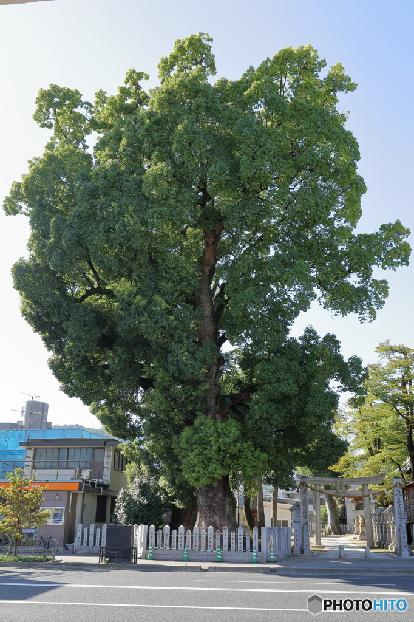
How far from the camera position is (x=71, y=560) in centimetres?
1923

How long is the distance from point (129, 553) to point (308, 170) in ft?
54.3

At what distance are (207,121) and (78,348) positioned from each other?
10923mm

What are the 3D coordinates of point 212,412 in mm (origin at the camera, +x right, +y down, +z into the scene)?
(249, 4390, 23188)

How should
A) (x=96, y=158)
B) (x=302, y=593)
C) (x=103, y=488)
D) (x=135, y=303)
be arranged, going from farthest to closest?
(x=103, y=488) → (x=96, y=158) → (x=135, y=303) → (x=302, y=593)

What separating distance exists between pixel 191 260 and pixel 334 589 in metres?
16.8

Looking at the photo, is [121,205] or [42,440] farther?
[42,440]

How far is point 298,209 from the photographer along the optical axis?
22047mm

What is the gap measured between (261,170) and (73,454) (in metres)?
22.3

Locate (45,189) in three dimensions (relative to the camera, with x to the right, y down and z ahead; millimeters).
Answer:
(-7164, -5363, 23781)

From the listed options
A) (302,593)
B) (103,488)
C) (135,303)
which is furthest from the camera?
(103,488)

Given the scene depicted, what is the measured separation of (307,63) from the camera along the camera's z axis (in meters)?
24.0

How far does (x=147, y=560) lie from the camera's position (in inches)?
776

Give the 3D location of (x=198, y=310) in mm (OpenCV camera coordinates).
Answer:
(-379, -39, 23109)

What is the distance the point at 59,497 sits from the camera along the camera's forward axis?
29922mm

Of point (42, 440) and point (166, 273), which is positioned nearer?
point (166, 273)

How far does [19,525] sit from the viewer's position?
20094 mm

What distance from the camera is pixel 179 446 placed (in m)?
21.7

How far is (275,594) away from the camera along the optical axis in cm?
1015

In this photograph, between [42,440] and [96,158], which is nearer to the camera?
[96,158]

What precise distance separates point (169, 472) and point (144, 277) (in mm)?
9099

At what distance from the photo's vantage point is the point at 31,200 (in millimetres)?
24125

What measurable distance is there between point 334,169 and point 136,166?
8.55 metres
